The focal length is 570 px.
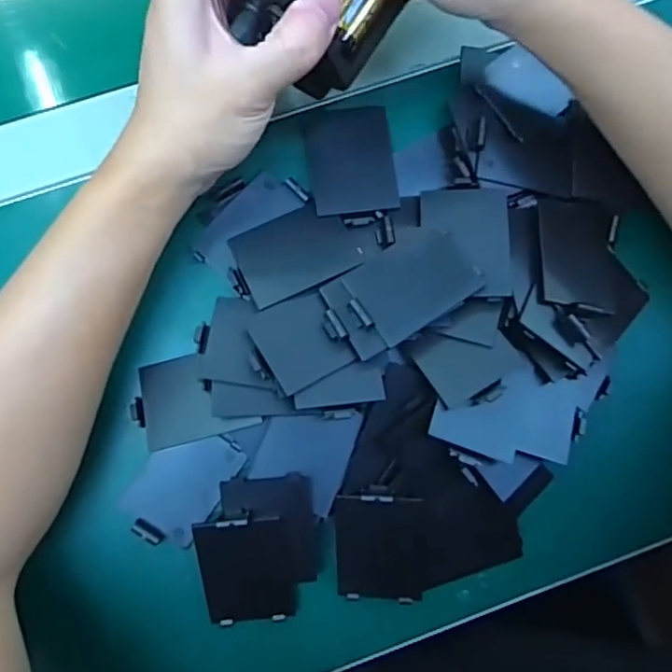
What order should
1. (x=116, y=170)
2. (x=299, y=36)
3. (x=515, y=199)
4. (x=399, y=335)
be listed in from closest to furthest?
(x=299, y=36) < (x=116, y=170) < (x=399, y=335) < (x=515, y=199)

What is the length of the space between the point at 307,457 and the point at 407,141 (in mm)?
183

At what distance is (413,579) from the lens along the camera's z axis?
0.307 metres

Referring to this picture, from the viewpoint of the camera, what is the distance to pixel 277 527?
0.947ft

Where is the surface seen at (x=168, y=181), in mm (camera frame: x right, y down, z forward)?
(-74, -69, 253)

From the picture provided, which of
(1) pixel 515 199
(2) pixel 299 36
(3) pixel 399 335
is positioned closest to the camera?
(2) pixel 299 36

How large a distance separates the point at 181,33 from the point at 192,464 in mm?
208

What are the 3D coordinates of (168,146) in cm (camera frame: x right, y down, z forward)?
(-7.1, -8.1, 24.3)

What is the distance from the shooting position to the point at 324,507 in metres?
0.295

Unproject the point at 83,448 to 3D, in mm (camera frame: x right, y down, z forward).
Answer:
(-126, 56, 284)

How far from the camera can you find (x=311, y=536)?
29.4 cm

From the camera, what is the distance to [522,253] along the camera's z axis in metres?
0.303

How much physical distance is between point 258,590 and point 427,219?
0.216 meters

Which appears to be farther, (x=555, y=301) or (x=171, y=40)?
(x=555, y=301)

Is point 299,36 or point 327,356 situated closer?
point 299,36

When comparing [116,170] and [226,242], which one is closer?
[116,170]

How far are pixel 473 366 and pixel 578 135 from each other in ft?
0.477

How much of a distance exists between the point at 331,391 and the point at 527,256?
12.6cm

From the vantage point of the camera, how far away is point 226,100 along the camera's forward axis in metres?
0.231

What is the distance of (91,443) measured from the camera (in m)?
0.296

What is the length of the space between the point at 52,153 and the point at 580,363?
0.316 meters

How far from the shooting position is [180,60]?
234 millimetres

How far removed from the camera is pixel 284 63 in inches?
8.57
